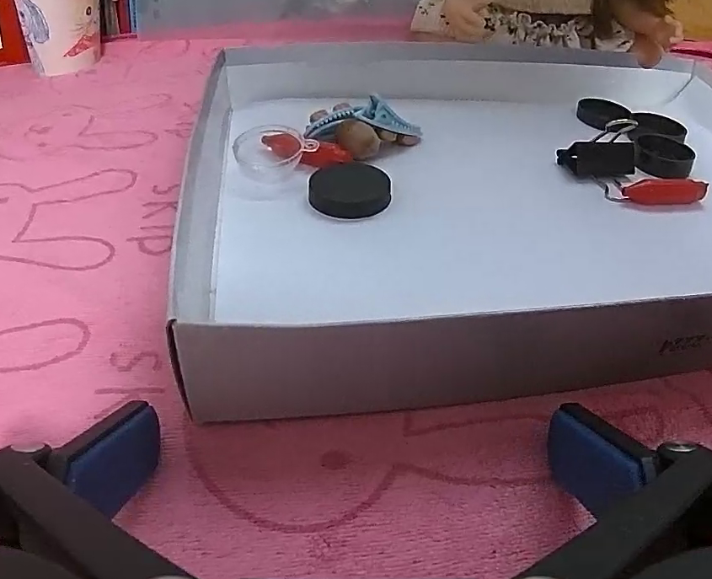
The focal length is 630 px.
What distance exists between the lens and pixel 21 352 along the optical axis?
183 millimetres

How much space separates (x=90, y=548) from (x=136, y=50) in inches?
17.55

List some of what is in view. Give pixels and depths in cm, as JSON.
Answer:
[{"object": "red capsule", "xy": [661, 191], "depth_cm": 25.4}, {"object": "black disc", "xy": [350, 193], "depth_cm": 24.5}, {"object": "black binder clip", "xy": [598, 159], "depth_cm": 27.2}, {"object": "blue clip", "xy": [383, 120], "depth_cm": 27.8}, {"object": "shallow grey box", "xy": [531, 356], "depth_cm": 16.1}]

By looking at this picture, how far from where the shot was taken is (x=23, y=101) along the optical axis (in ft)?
1.187

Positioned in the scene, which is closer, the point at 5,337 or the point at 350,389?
the point at 350,389

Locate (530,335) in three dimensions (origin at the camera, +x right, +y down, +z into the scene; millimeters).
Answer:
(44, 12, 155)

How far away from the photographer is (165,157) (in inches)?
11.40

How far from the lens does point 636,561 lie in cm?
6.7

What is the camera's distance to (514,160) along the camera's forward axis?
287 millimetres

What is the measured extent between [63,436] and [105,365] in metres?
0.029

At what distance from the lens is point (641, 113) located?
325mm

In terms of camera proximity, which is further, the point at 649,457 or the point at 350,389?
the point at 350,389

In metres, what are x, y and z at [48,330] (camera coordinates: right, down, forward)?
(-0.102, 0.015, 0.191)

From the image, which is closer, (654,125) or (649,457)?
(649,457)

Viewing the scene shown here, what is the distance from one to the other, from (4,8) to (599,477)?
20.33 inches

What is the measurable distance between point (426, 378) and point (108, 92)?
0.310 meters

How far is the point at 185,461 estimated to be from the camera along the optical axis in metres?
0.156

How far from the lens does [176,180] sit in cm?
27.1
